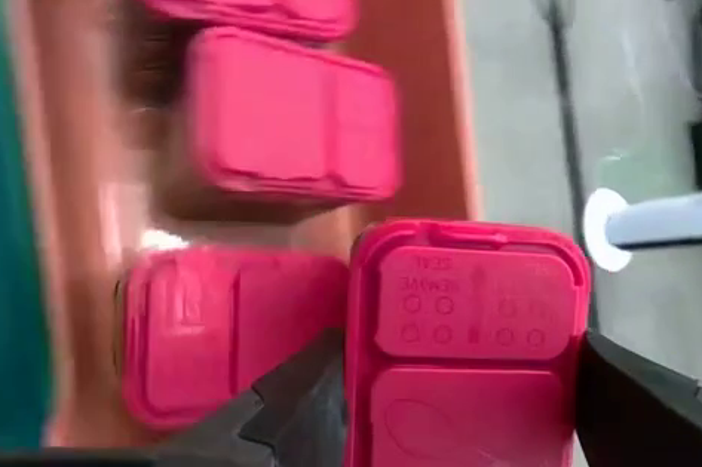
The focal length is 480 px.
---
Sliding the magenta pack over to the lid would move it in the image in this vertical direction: up.
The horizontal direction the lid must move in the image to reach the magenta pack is right.
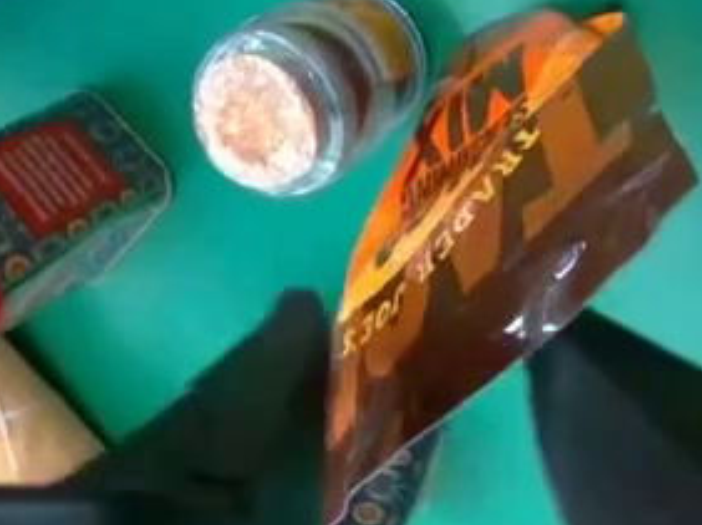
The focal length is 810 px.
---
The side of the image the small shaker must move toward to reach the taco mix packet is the right.
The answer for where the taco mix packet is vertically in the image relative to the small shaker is down.
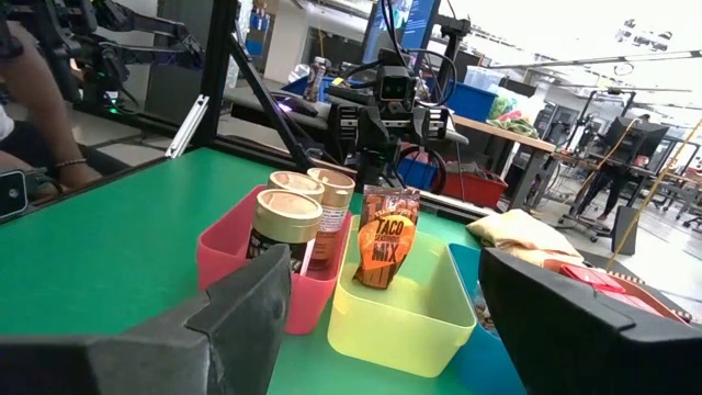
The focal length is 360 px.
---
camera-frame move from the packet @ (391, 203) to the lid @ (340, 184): 5.7 cm left, 2.3 cm up and 5.8 cm forward
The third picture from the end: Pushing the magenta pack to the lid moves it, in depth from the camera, farther
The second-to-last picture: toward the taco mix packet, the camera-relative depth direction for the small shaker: closer
